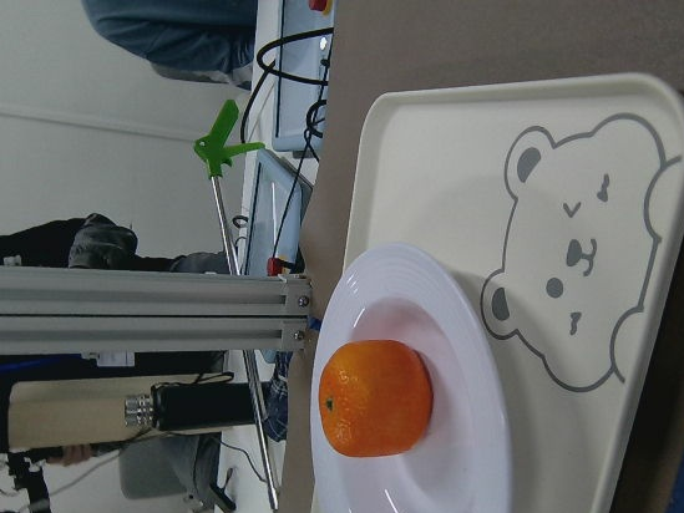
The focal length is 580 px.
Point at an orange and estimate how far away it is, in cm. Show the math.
Pixel: (375, 389)
Edges: (375, 340), (375, 456)
Span in the image = 456 − 340 = 116 px
Real span ≈ 6.7 cm
Distance = focal length × real span ÷ span in the image = 580 × 6.7 ÷ 116 = 33.5 cm
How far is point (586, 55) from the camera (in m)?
0.247
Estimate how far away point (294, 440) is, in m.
0.557
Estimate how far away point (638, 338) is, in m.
0.209
